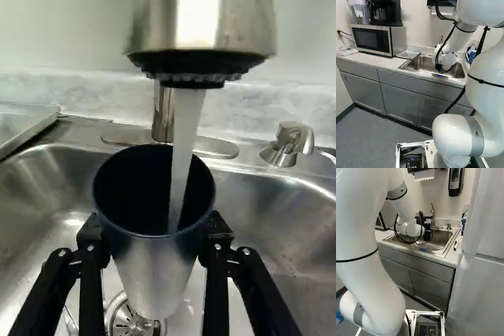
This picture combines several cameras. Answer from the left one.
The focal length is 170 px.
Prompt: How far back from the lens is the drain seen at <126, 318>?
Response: about 28.7 centimeters

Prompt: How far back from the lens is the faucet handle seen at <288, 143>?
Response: about 26.9 centimeters

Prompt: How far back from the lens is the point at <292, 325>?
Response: about 7.9 centimeters

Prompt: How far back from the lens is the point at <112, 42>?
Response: about 32.9 centimeters

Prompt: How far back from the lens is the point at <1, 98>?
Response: about 40.1 centimeters

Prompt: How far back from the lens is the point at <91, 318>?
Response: about 7.6 centimeters

